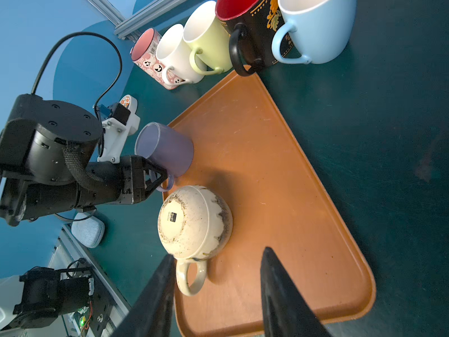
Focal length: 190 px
If something moved straight from the lens to each object at the same pace, which trip, to the pink panda mug @ (143, 50) or the cream mug @ (194, 216), would be quicker? -> the cream mug
Reading the picture as a north-up map, is the cream mug @ (194, 216) further south than the pink panda mug @ (143, 50)? -> yes
Suppose a check flags an error unless the pink panda mug @ (143, 50) sits left of the gripper from the camera's view. Would the check pass? -> yes
Turn the image a quarter turn anticlockwise: which of the pink panda mug @ (143, 50) or the cream mug @ (194, 216) is then nearer the left-hand edge? -> the pink panda mug
